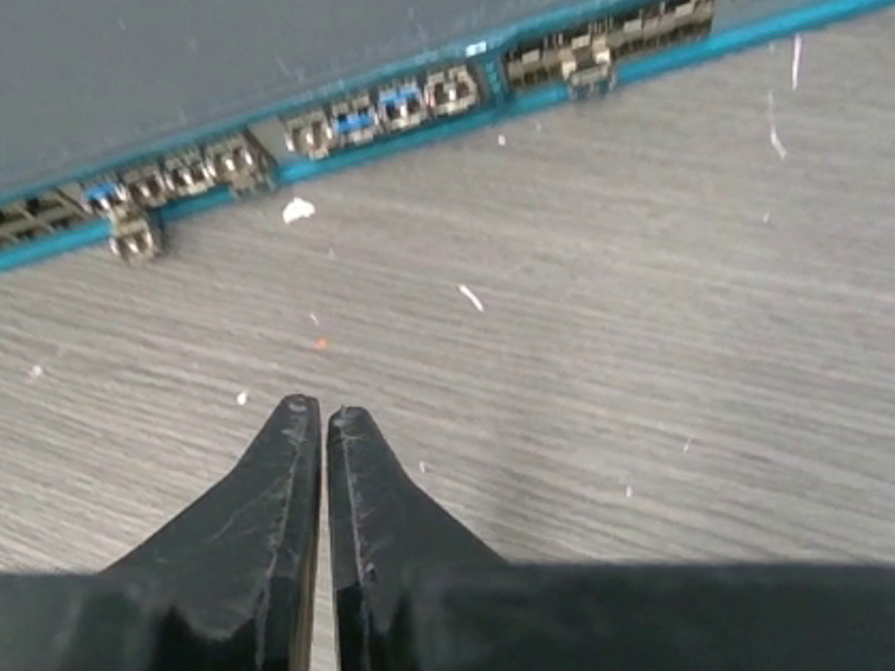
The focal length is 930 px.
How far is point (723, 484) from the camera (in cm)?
23.7
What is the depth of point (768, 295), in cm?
24.6
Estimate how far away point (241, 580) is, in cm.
7.9
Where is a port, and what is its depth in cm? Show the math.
Pixel: (414, 101)
Opposite edges: (287, 140), (479, 83)
Apparent size = sqrt((479 - 287)^2 + (140 - 83)^2) = 200 px
Physical size: about 5.8 cm
Depth = focal length * physical size / apparent size = 930 * 5.8 / 200 = 27.0 cm
